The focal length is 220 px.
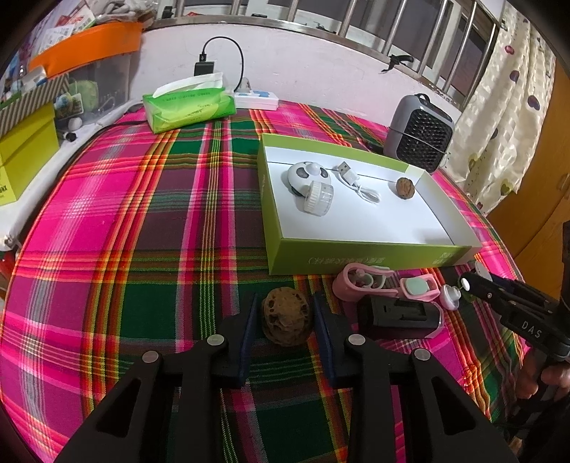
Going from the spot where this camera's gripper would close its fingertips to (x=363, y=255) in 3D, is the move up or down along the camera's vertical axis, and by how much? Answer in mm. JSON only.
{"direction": "up", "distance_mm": 26}

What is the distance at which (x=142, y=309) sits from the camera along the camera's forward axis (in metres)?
0.107

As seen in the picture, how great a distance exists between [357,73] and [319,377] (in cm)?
65.0

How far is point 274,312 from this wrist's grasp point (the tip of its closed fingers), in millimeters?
27

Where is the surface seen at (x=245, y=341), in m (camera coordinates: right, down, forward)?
(-0.015, 0.039, 0.080)

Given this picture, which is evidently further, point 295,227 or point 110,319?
point 295,227

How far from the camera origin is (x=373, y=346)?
72mm

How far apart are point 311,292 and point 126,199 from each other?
175mm

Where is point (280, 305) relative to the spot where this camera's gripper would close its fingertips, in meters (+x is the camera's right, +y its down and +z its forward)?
(-0.002, -0.003, -0.025)

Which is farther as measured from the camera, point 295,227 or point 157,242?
point 295,227

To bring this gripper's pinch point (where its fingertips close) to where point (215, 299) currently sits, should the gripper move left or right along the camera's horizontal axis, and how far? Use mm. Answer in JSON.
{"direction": "left", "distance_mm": 41}

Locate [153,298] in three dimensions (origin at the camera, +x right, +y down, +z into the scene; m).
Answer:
(-0.080, 0.034, 0.114)

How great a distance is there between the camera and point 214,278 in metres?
0.133

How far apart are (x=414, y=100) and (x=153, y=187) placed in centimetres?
37.2

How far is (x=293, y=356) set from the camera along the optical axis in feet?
0.367

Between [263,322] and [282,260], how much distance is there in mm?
38

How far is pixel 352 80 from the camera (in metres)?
0.454

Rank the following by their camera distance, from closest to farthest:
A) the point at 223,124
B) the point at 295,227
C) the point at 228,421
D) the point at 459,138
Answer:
1. the point at 228,421
2. the point at 295,227
3. the point at 223,124
4. the point at 459,138

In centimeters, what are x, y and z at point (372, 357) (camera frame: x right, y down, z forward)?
(3.1, 4.1, 6.6)

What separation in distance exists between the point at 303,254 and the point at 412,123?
30.2 cm

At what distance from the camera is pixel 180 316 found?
112 millimetres

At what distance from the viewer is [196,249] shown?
14.3 centimetres

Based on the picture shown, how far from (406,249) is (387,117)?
60.3cm

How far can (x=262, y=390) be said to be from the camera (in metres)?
0.096

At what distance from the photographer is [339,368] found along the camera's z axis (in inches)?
2.62

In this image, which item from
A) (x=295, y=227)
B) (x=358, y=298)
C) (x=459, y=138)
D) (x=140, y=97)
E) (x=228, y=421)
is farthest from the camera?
(x=459, y=138)

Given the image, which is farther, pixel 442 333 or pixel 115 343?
pixel 442 333
